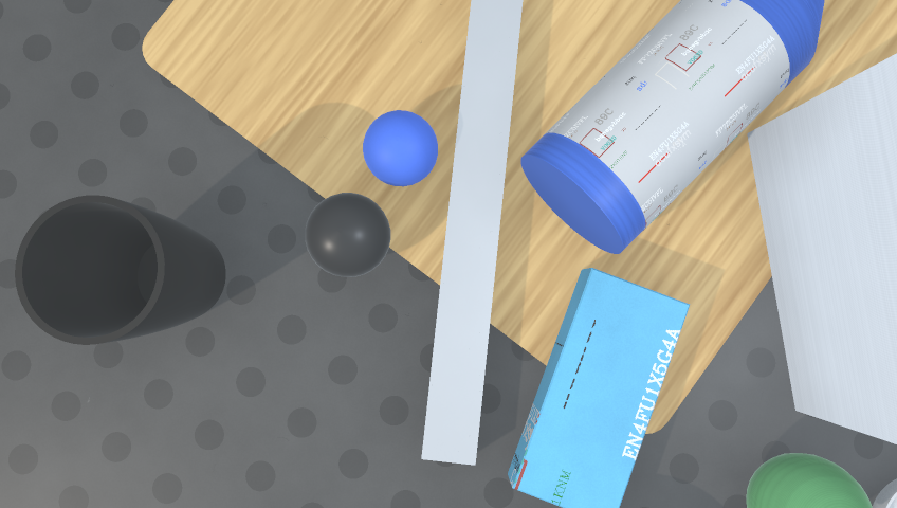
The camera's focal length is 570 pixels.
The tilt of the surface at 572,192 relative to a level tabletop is 90 degrees.
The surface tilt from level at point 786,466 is 80 degrees.
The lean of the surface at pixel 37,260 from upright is 0 degrees.
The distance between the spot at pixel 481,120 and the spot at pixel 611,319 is 12.1 cm.
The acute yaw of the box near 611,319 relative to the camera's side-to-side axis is 69 degrees.
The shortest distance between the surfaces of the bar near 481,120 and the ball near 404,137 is 0.9 cm.
